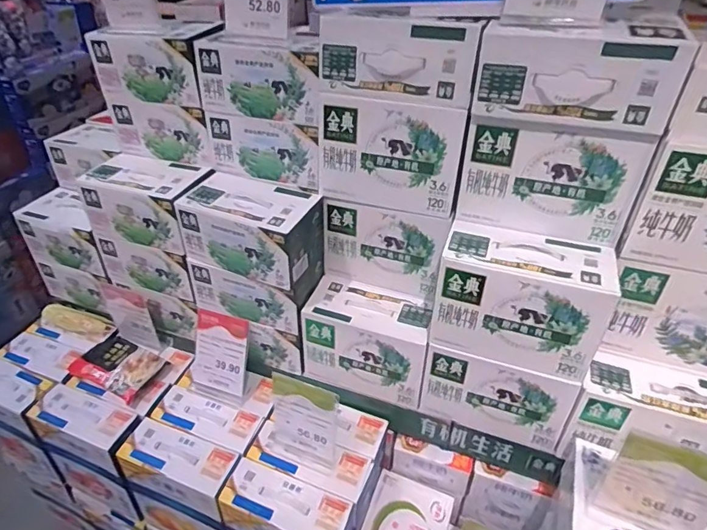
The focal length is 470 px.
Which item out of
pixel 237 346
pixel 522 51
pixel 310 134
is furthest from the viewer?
pixel 237 346

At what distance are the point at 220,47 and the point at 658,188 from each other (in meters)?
0.90

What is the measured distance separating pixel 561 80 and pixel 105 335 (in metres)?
1.49

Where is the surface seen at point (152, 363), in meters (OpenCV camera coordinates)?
(-0.596, 0.292, 1.362)

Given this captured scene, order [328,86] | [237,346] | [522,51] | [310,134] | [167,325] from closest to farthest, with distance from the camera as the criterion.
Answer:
1. [522,51]
2. [328,86]
3. [310,134]
4. [237,346]
5. [167,325]

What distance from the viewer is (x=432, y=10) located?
86.7 cm

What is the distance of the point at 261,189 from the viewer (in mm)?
1132

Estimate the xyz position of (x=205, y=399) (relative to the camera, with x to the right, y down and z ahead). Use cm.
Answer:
(-40.9, 37.0, 128.2)

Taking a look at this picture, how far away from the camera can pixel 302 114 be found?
100.7cm

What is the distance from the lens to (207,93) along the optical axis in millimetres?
1082

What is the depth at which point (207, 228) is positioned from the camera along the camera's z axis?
106.4 cm

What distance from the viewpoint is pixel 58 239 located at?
4.653 feet

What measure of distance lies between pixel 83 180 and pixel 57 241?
364 mm

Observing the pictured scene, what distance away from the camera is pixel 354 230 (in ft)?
3.65

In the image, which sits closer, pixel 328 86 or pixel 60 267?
pixel 328 86

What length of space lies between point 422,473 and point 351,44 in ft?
3.49

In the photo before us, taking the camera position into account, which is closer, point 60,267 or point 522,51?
point 522,51

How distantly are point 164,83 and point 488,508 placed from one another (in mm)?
1356

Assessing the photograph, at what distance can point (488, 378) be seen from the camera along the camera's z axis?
1.02 metres

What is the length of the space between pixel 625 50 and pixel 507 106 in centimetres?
17.5

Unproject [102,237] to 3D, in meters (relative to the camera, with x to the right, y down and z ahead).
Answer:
(-0.722, -0.077, 1.294)

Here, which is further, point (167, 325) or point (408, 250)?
point (167, 325)

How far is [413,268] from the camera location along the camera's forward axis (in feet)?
3.66
